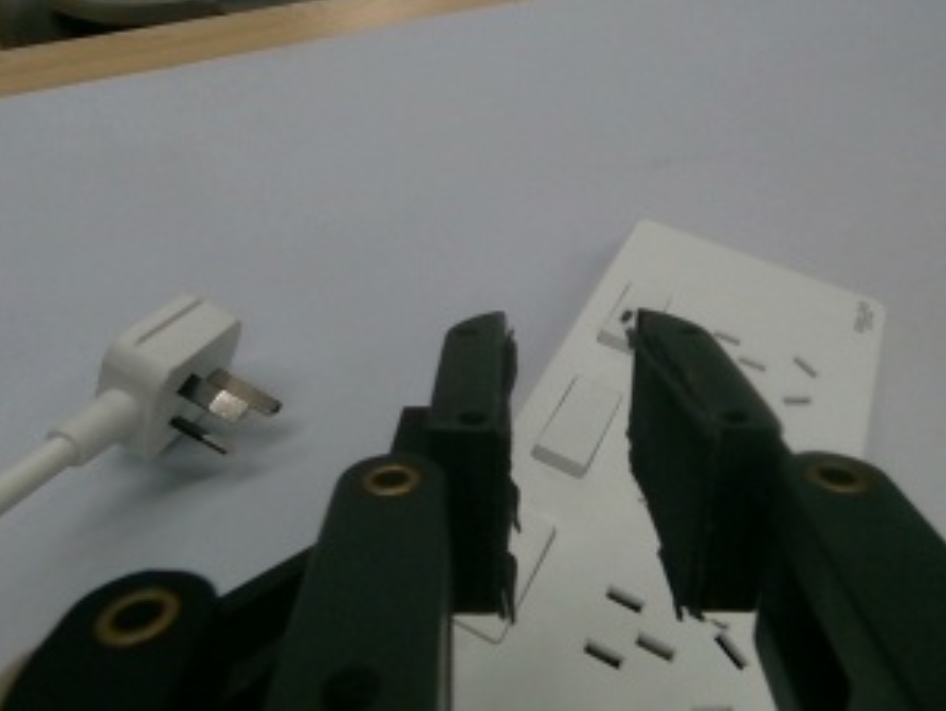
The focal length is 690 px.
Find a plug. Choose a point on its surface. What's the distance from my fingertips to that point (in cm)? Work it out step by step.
Where the fingertips would meet: pixel (557, 376), depth ≈ 11.4 cm
Plug: pixel (169, 357), depth ≈ 16.3 cm
Ahead = object depth − fingertip depth = 16.3 − 11.4 = 4.9 cm
Right of the fingertips ≈ -8.8 cm
Down from the fingertips ≈ -0.1 cm
Straight-line distance = √(ahead² + right² + down²) = √(4.9² + (-8.8)² + (-0.1)²) = 10.1 cm
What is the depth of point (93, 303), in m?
0.230
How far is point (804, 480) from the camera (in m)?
0.069
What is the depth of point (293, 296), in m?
0.238
